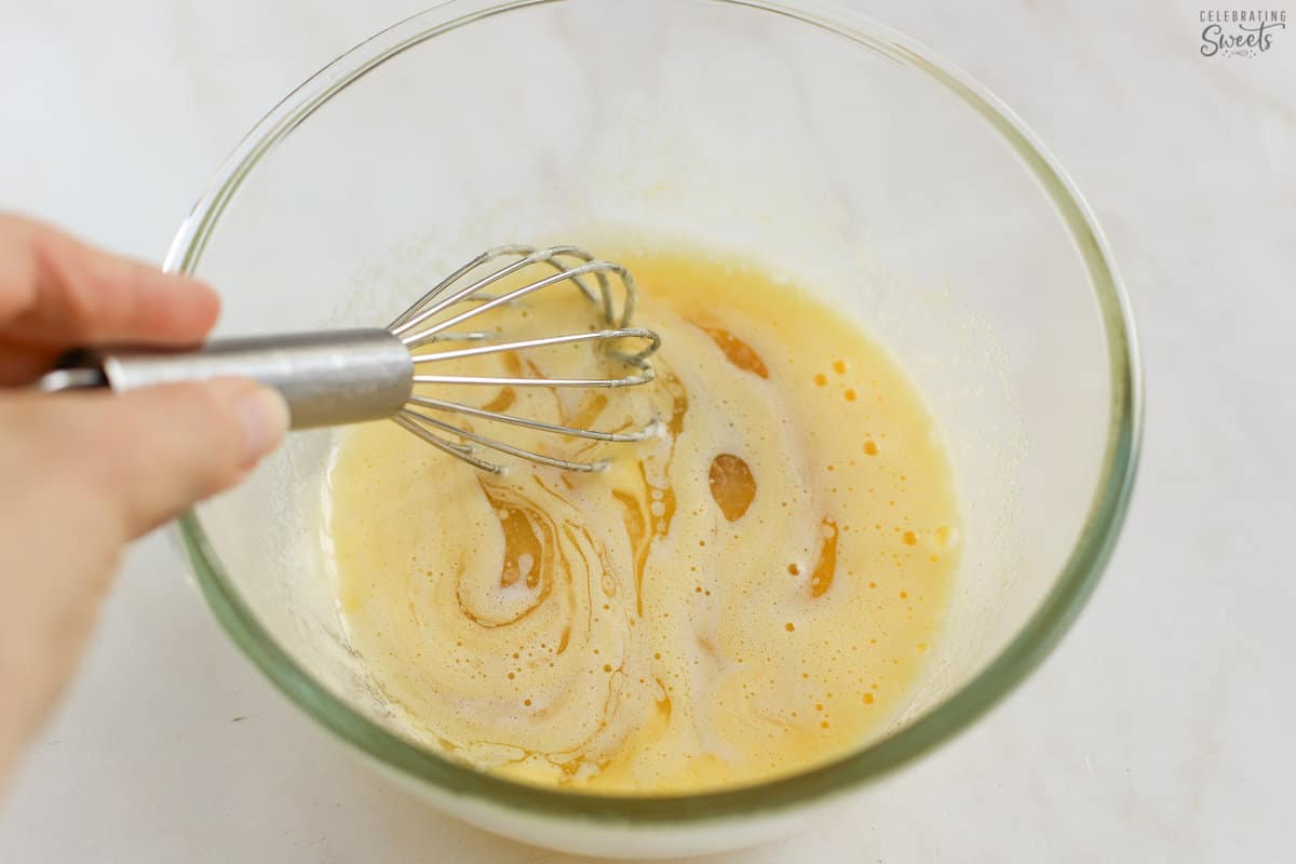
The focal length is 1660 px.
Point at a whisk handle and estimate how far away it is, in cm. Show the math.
Position in the image: (273, 363)
Endpoints: (45, 376), (410, 376)
Size in pixels = 410 - 45 = 365 px
Real size ≈ 7.9 cm
Distance from the camera = focal length · real size / size in pixels = 1660 · 7.9 / 365 = 35.9 cm
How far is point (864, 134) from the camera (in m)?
0.53
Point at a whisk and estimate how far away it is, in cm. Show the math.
Position in the image: (409, 361)
Endpoints: (41, 387), (659, 339)
Size in pixels = √((659 - 41)² + (387 - 339)²) = 620 px
Real size ≈ 14.2 cm
Distance from the camera = focal length · real size / size in pixels = 1660 · 14.2 / 620 = 38.0 cm
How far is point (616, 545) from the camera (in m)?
0.50
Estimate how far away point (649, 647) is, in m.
0.47
